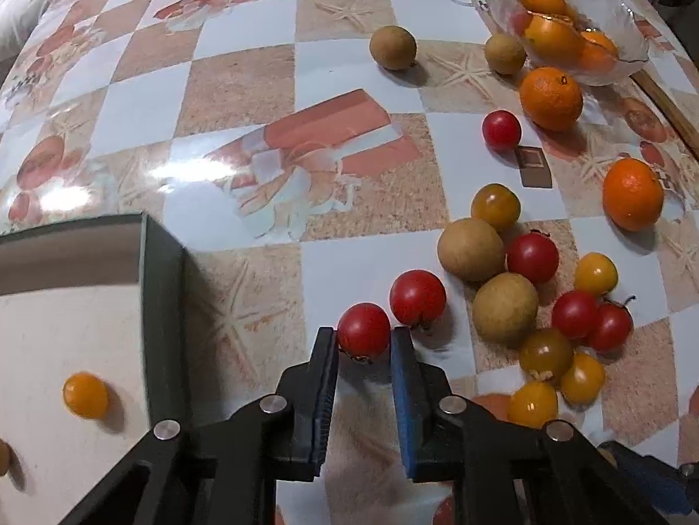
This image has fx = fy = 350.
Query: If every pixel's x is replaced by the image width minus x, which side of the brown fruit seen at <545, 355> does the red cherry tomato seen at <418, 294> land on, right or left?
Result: right
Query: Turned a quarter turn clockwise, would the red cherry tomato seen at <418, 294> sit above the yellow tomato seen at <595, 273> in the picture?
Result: yes
